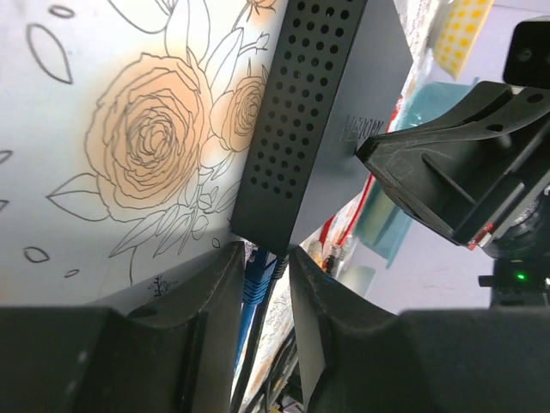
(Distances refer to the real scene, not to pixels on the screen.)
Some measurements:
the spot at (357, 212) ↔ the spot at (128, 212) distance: 0.44 m.
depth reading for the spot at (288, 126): 0.12 m.
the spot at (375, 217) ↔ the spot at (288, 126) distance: 0.51 m.
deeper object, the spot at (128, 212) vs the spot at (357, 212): The spot at (357, 212).
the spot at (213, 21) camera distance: 0.08 m.
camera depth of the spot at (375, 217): 0.59 m.
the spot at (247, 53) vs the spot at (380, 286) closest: The spot at (247, 53).
